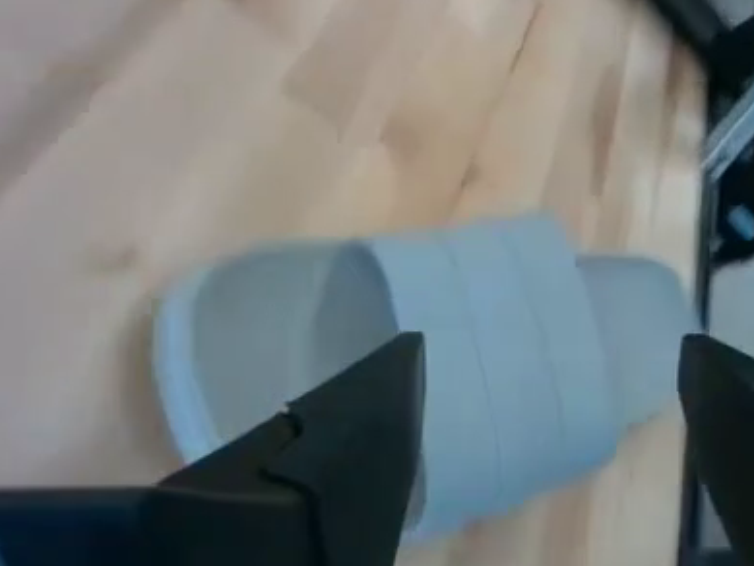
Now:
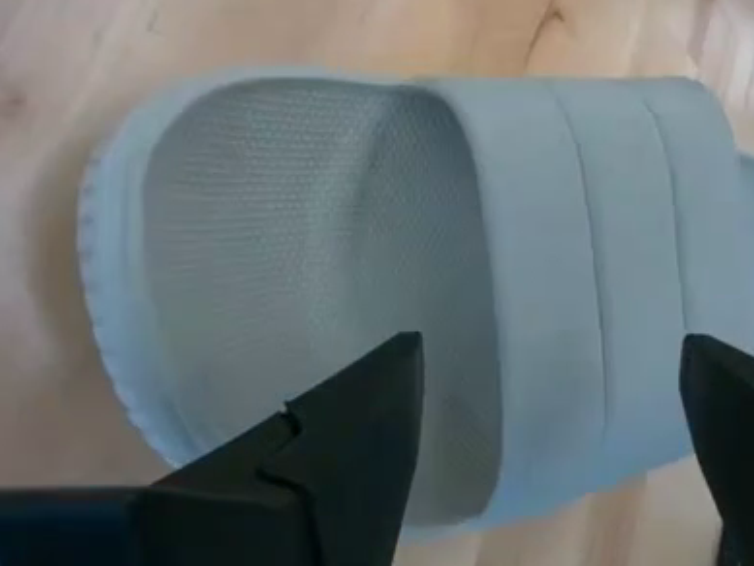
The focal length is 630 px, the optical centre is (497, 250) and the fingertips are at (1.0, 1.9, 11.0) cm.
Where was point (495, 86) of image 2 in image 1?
[403, 236]
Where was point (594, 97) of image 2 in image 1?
[468, 234]
